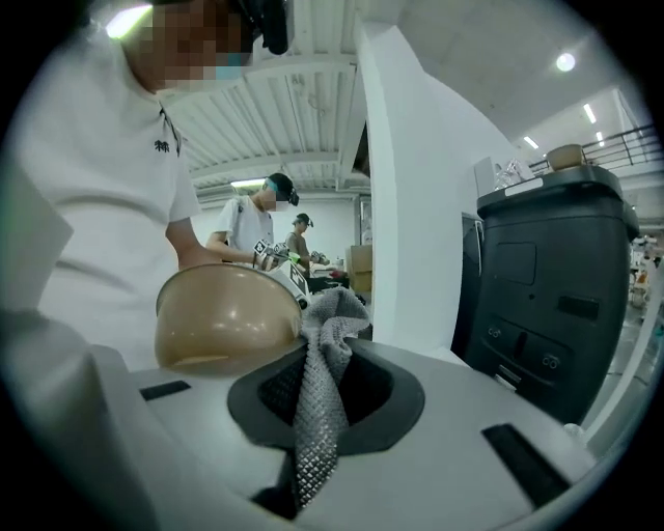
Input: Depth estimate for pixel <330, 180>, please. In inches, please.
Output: 128.2 in.
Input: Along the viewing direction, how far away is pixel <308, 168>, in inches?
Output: 109.9 in.
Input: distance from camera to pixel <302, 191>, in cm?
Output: 335.9 cm.
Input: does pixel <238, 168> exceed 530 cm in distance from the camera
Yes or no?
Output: No.
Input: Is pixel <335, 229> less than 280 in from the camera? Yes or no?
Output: Yes.
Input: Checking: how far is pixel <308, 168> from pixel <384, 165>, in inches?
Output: 111.7 in.
